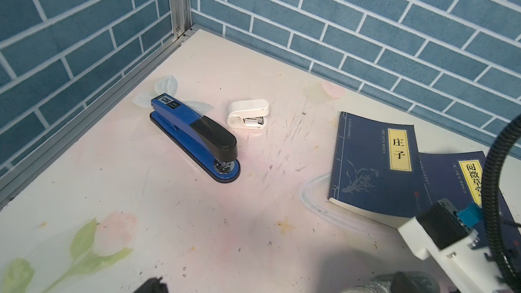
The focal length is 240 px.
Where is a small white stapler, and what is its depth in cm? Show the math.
Position in the image: (247, 114)
Opposite edges: (227, 114), (269, 114)
Apparent size = 269 - 227 = 42 px
Physical size ~ 6.2 cm
Depth = focal length * physical size / apparent size = 240 * 6.2 / 42 = 35.4 cm
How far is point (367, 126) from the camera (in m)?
0.427
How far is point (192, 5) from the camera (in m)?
0.528
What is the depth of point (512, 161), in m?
0.500
